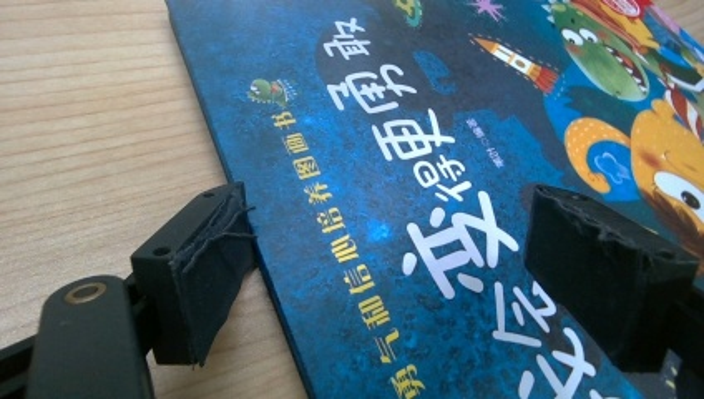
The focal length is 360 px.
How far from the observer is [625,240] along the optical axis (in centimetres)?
6.4

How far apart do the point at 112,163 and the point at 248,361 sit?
0.07m

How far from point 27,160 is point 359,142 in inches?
3.81

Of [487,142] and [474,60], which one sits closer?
[487,142]

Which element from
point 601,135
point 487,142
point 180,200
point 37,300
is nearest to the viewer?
point 37,300

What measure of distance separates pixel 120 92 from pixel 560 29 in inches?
8.20

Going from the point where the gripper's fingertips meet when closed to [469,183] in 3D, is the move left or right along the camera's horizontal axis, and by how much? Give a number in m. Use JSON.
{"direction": "right", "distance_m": 0.030}

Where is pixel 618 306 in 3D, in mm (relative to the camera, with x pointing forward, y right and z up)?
(64, 48, -19)

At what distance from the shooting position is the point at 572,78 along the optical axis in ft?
0.56

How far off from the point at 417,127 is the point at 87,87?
0.11 meters

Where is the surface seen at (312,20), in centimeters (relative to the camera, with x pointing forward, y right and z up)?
(14.5, -1.6, 7.2)

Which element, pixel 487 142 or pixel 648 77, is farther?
pixel 648 77

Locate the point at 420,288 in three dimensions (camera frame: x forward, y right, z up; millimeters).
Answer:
(102, 19, -25)

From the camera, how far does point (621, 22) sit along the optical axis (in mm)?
212

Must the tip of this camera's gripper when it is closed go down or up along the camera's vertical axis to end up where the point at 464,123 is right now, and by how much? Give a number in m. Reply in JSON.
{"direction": "up", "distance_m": 0.031}

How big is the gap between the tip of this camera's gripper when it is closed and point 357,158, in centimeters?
1.8

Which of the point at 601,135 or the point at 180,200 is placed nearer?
the point at 180,200

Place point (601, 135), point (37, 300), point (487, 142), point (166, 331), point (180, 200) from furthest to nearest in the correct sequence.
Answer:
point (601, 135) → point (487, 142) → point (180, 200) → point (37, 300) → point (166, 331)

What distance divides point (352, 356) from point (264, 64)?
9.5cm

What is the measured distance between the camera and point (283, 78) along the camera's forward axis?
4.65 inches

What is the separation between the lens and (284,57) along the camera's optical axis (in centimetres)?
13.2

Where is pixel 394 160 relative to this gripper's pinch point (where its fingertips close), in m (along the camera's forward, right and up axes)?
(0.010, 0.004, 0.015)

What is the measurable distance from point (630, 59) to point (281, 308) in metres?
0.22

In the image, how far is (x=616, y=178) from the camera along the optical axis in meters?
0.14

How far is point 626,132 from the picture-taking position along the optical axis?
161 mm

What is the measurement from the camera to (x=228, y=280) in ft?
0.26

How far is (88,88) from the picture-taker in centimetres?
11.6
